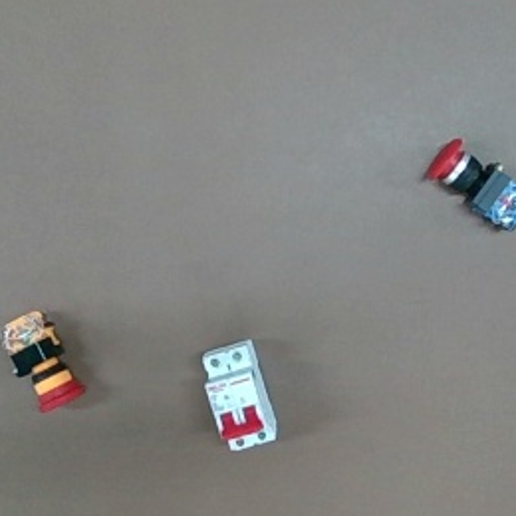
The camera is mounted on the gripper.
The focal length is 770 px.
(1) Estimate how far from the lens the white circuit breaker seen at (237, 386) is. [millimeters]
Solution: Around 564 mm.
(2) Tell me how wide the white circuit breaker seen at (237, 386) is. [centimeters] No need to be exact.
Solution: Around 4 cm.
